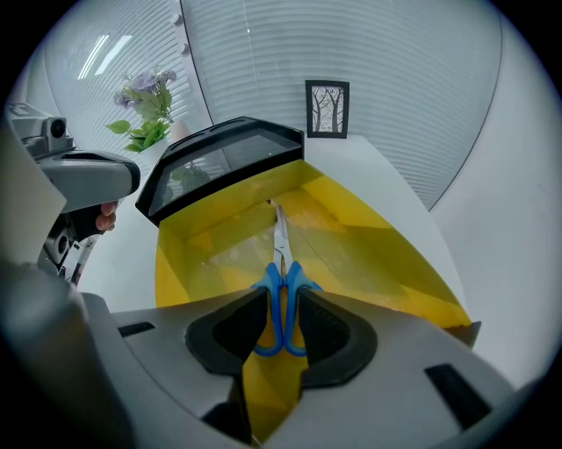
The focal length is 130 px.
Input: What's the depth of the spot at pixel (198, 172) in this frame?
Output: 15.1 cm.
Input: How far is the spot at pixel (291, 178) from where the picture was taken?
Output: 17.4 cm.
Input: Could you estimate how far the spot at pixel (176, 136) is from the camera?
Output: 26.8 cm.
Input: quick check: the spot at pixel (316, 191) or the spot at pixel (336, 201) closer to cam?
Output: The spot at pixel (336, 201).
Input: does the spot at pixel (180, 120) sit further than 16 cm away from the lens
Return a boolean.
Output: True
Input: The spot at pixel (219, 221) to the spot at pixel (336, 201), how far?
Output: 14.7 cm.
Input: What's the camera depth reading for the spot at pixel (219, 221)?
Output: 16.4 cm.
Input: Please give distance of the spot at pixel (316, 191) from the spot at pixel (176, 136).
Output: 40.1 cm.
